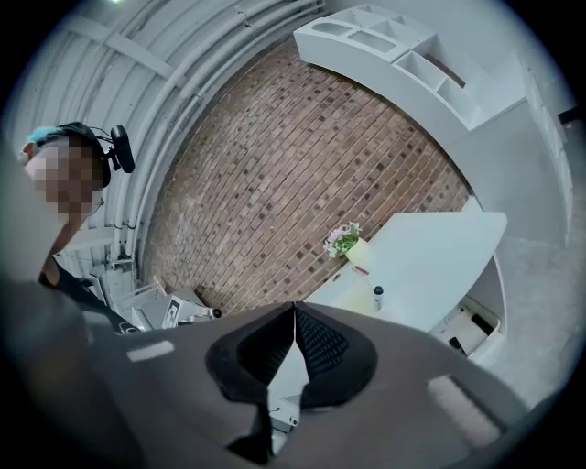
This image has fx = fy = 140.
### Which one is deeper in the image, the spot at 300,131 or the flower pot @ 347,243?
The spot at 300,131

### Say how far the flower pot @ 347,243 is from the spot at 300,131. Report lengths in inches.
28.1 in

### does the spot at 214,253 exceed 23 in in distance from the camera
Yes

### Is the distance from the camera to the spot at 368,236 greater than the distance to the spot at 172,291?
No

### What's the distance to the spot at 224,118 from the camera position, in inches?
33.6 in

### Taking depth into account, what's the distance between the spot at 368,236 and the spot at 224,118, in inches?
53.5 in

